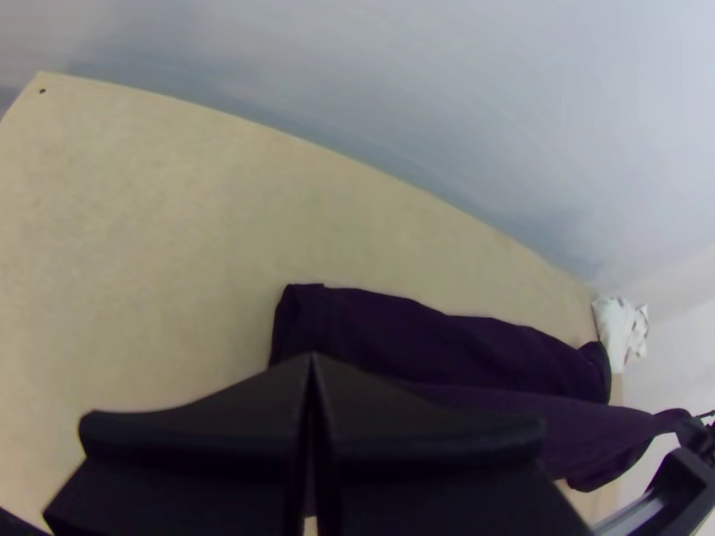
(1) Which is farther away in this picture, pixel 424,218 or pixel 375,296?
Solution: pixel 424,218
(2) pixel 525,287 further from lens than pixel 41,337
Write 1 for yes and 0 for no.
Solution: 1
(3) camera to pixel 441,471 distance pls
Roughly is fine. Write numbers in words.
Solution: four centimetres
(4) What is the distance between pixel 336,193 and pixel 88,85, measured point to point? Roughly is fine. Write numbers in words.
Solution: twenty-six centimetres
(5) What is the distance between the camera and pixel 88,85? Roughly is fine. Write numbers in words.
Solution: twenty-one centimetres
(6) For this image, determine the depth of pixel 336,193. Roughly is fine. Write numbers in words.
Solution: thirty-two centimetres
